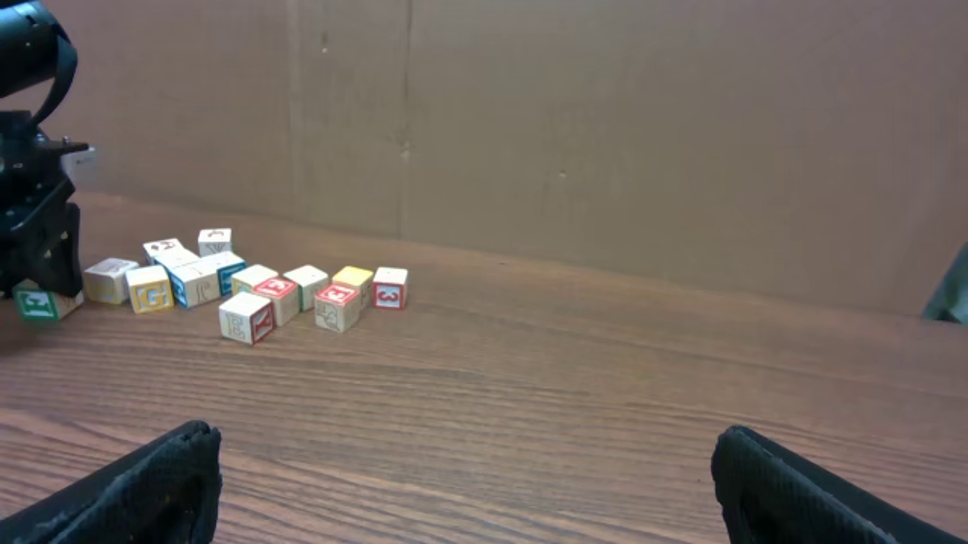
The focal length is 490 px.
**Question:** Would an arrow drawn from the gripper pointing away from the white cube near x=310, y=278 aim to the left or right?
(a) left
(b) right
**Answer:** (b) right

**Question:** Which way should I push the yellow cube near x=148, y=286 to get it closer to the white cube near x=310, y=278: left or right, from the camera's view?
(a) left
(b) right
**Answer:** (b) right

